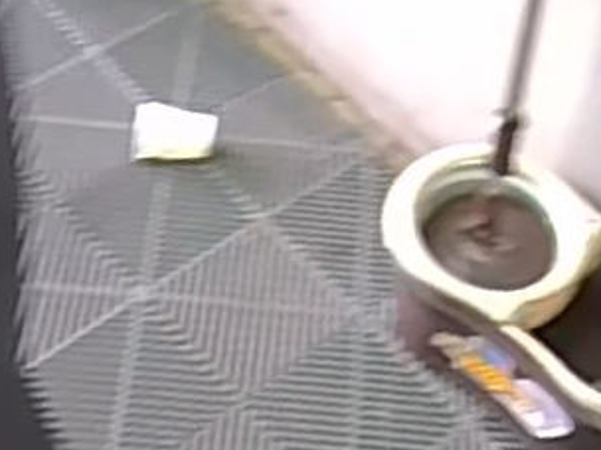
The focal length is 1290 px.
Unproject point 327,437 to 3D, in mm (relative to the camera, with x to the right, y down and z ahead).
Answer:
(32, 254, 1549)

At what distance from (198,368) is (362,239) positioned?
27.9cm

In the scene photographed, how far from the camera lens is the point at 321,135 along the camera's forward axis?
1806 mm

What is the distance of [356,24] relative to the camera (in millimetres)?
1932

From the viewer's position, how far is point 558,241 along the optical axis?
1.53 m

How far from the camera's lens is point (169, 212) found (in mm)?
1759

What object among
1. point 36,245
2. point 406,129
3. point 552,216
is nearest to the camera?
point 552,216

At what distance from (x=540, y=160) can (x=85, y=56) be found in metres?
0.71

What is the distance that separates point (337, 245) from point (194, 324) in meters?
0.22

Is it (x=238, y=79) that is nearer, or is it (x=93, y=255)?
(x=93, y=255)

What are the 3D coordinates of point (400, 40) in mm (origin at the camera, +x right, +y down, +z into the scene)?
(147, -273, 1889)

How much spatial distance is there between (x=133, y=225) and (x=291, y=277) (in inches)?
8.94

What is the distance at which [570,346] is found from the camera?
155.1 cm

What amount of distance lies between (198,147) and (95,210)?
0.17 meters

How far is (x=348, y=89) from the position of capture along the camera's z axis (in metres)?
1.95

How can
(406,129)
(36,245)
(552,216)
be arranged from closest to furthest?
1. (552,216)
2. (36,245)
3. (406,129)

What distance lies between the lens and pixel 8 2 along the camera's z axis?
1.92 meters

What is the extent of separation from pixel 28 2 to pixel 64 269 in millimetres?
484

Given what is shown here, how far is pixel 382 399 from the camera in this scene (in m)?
1.59

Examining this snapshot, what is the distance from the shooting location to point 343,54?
6.404 feet

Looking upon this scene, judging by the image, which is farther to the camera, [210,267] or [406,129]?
[406,129]

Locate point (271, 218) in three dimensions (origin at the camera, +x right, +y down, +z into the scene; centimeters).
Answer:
(-3.9, -1.0, 175.0)

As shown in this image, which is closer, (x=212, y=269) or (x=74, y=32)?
(x=212, y=269)
